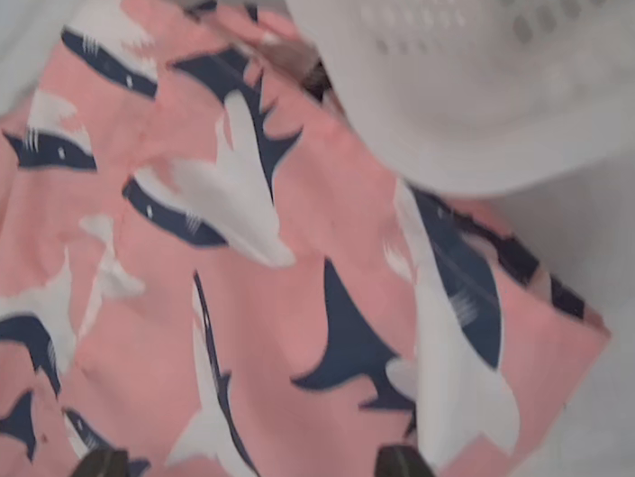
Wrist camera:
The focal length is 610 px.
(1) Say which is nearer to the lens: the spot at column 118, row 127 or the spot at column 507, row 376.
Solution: spot at column 507, row 376
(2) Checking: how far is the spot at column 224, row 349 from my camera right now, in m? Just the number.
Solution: 0.298
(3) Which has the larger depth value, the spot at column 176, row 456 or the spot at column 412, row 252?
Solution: spot at column 176, row 456
